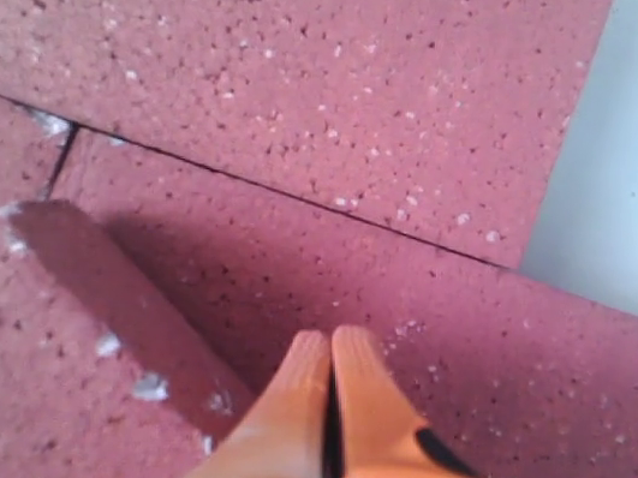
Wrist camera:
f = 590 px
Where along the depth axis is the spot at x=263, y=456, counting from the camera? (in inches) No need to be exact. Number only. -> 3
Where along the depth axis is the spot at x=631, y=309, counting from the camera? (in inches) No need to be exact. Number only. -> 9
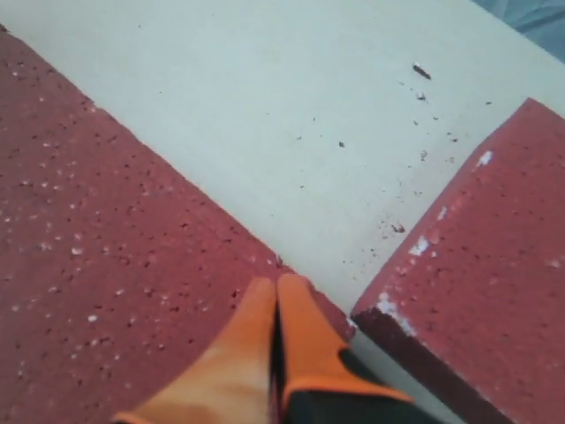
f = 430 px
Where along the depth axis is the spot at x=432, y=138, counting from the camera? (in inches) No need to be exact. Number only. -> 9
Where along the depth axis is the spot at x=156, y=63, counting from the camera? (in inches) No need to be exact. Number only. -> 9
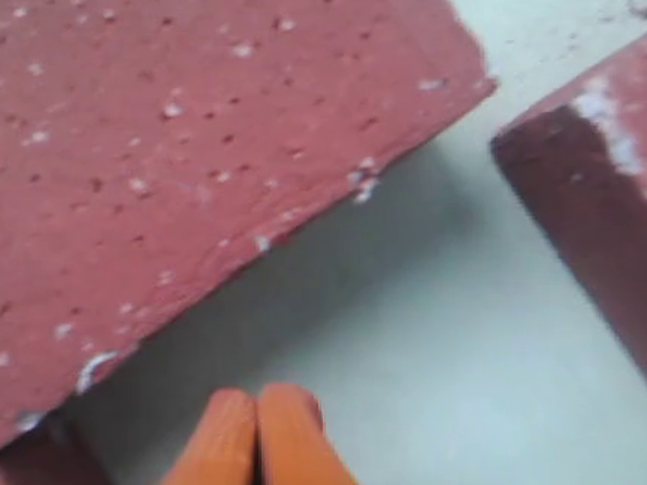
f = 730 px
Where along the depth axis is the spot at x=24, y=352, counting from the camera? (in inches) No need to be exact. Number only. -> 5
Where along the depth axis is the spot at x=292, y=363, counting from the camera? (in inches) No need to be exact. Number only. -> 7
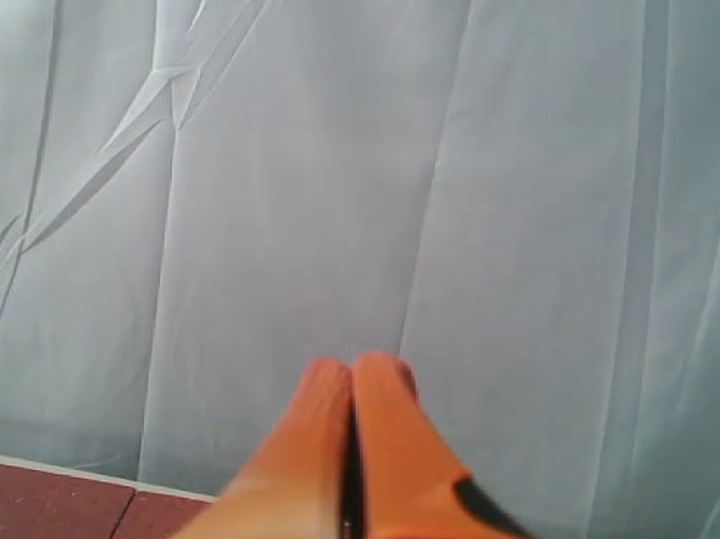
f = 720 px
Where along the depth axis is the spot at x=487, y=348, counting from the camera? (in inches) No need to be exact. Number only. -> 29
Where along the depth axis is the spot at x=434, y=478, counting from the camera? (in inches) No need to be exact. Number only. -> 3
